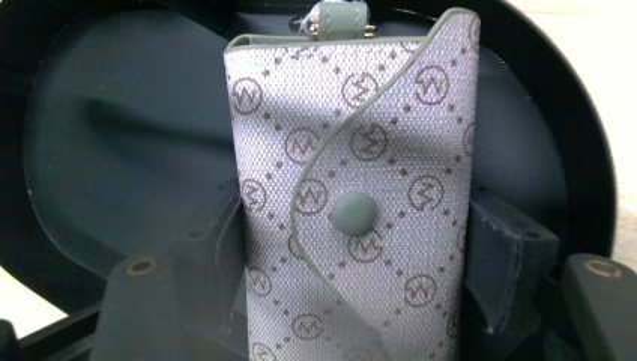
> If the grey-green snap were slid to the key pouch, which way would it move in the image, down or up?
up
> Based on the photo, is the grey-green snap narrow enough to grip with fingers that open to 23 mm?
Yes
